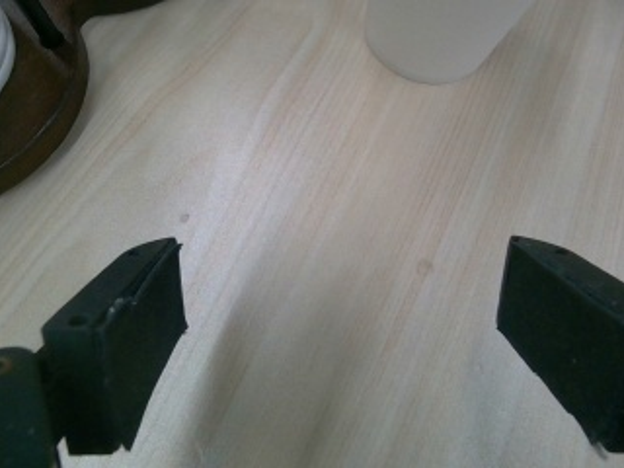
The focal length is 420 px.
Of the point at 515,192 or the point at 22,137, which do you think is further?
the point at 515,192

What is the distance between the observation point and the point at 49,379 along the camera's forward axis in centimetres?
6.1

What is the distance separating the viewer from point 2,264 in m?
0.135

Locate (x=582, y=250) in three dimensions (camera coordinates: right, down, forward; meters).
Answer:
(0.098, 0.006, 0.155)

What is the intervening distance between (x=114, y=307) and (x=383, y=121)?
12.8 centimetres

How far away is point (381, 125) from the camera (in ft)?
0.542

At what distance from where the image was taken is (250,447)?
12.5 centimetres

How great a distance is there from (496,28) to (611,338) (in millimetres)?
120

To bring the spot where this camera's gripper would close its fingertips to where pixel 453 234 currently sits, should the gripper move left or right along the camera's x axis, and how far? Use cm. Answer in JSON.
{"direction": "right", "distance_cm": 4.4}

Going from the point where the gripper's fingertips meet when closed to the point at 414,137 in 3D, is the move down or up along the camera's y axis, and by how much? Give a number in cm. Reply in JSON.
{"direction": "up", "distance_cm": 4.5}

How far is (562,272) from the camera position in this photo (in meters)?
0.078

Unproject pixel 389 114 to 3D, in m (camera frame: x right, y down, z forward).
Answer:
(0.030, -0.047, 0.167)

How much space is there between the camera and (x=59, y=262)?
13.7 centimetres

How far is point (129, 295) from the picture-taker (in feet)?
0.233

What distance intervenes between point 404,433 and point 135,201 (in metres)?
0.117

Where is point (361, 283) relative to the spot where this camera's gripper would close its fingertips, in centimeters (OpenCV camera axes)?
(1.0, 0.9, 3.0)

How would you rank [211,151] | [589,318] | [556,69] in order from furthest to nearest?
[556,69] > [211,151] > [589,318]

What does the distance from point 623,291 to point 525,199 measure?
0.315 feet

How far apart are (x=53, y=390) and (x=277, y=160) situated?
110 millimetres

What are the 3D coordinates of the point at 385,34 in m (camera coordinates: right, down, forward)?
(0.028, -0.077, 0.163)

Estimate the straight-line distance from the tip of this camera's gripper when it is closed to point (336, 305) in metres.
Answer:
0.032

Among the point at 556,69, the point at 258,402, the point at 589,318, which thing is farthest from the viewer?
the point at 556,69

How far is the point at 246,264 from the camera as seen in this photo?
0.143 meters

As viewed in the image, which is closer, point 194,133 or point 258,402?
point 258,402

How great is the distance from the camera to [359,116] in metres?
0.166

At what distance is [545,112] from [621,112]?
0.033 meters

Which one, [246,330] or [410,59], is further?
[410,59]
